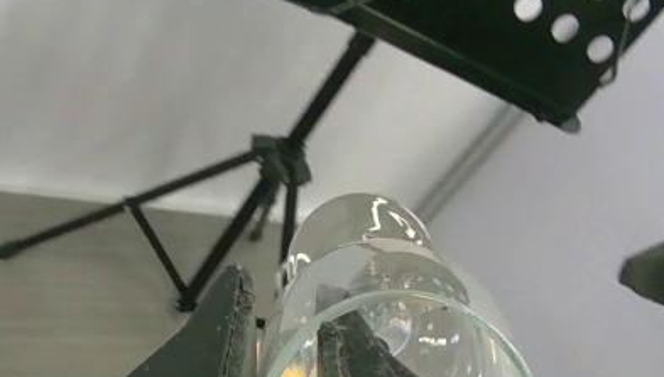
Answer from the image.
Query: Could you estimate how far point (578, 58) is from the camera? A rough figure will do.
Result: Estimated at 633 mm.
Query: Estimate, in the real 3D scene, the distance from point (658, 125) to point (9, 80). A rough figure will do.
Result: Estimated: 788 mm.
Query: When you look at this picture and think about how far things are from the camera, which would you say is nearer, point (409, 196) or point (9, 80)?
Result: Point (9, 80) is closer to the camera.
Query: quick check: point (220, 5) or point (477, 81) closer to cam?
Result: Point (477, 81), it seems.
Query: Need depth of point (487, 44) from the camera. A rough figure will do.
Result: Point (487, 44) sits about 605 mm away.
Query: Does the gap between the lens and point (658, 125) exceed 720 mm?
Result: yep
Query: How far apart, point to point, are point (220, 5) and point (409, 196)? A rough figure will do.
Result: Somewhere around 526 mm.
